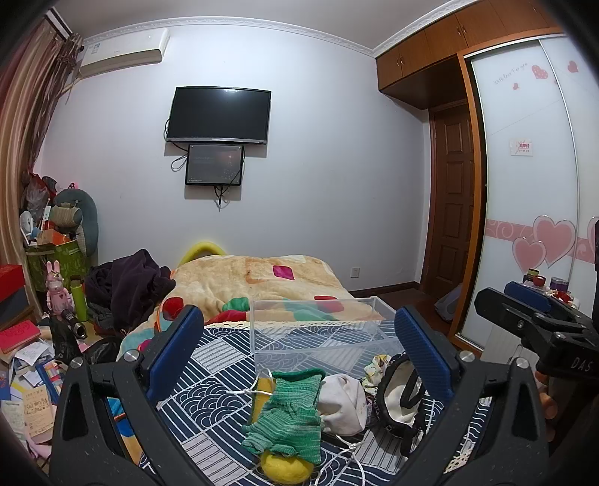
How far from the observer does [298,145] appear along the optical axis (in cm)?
164.9

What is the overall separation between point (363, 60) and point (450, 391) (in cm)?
253.3

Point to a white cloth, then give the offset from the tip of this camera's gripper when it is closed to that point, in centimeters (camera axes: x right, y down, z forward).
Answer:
(343, 403), offset (4.3, 12.7, 5.6)

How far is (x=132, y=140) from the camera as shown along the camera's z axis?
3.971 ft

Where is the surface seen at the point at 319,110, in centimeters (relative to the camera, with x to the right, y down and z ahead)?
(15.8, -107.0, 164.7)

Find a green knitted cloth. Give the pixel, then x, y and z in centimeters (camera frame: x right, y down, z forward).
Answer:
(290,415), at (-0.9, 15.8, 16.6)

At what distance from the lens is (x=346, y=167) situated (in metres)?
1.818

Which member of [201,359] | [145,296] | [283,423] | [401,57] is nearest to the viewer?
[283,423]

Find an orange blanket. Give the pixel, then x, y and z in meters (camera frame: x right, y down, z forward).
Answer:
[254, 283], at (-0.162, 0.150, 0.806)

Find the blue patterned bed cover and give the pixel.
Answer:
(221,359)

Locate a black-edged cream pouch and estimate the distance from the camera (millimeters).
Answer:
[398, 402], 198 millimeters

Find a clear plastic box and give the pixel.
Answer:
(318,329)

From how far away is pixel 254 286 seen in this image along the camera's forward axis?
789mm

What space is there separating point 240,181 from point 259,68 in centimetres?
96.6

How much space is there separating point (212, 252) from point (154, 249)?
446 mm

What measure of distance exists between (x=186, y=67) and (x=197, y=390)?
1972 millimetres

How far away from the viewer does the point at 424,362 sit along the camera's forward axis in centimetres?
7.7

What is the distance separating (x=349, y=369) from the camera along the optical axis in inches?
11.11

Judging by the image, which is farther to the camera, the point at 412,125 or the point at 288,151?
the point at 412,125

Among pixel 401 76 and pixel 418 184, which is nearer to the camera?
pixel 401 76

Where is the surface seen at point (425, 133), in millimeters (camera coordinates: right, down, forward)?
(1377, -1187, 2048)

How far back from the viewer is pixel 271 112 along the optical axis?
5.022 ft

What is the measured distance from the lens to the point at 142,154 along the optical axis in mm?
1264
